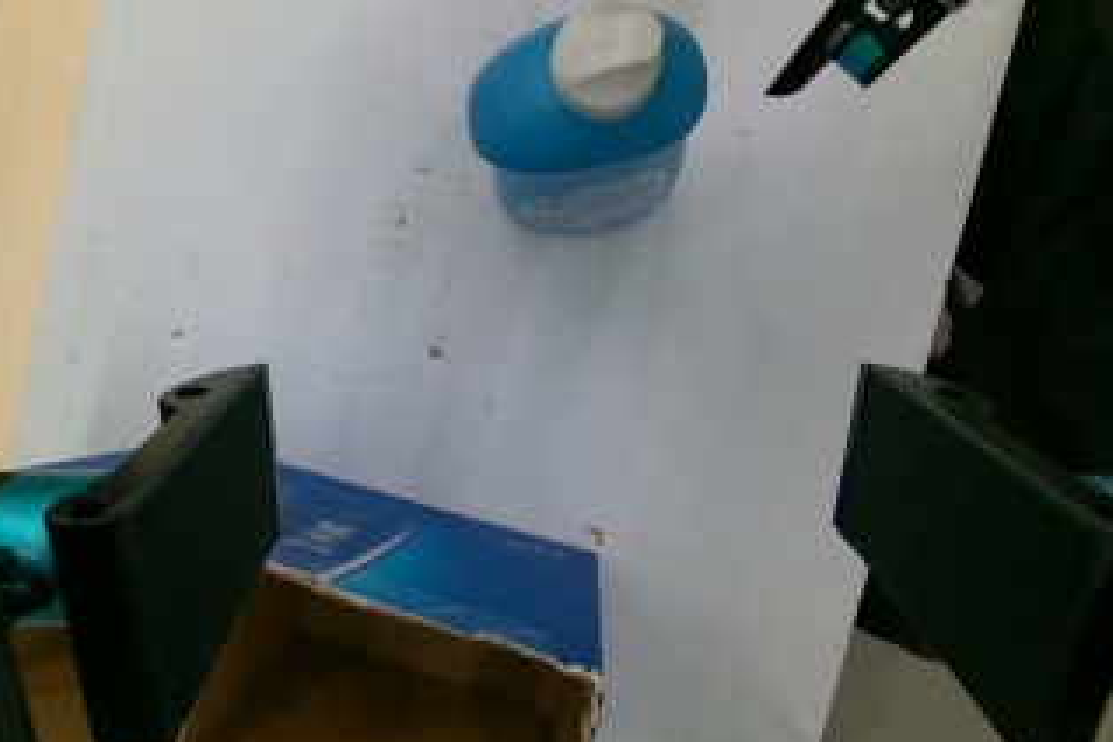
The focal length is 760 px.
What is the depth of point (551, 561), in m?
0.386
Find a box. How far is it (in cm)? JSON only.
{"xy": [404, 691], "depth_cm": 41.1}
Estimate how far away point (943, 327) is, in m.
0.470
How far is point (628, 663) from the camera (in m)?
0.428
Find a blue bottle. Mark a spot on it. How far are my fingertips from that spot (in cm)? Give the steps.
Where the fingertips would meet: at (558, 442), depth ~ 11.4 cm
Blue bottle: at (589, 96), depth ~ 23.1 cm
Ahead = object depth - fingertip depth = 23.1 - 11.4 = 11.7 cm
Right of the fingertips ~ 2.0 cm
Down from the fingertips ~ -9.8 cm
Distance = sqrt(ahead**2 + right**2 + down**2) = sqrt(11.7**2 + 2.0**2 + (-9.8)**2) = 15.4 cm
